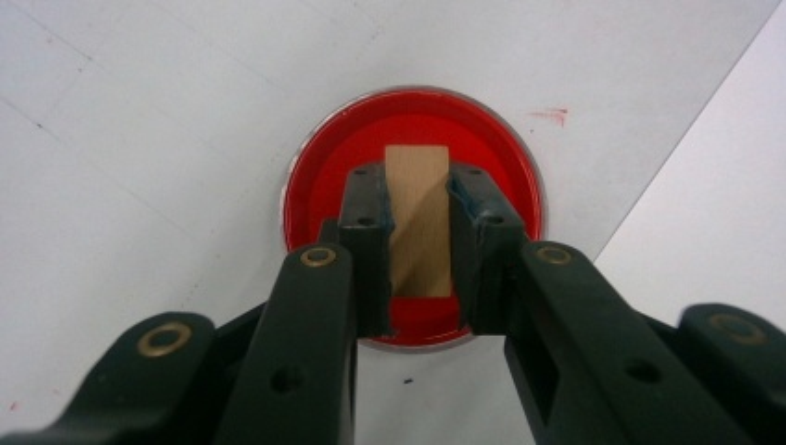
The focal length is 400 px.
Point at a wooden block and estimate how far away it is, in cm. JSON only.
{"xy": [416, 162], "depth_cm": 9.2}
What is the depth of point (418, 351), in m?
0.13
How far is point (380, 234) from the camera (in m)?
0.08
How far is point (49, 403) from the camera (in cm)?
13.5
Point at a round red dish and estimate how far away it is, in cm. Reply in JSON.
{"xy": [414, 115], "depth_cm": 12.2}
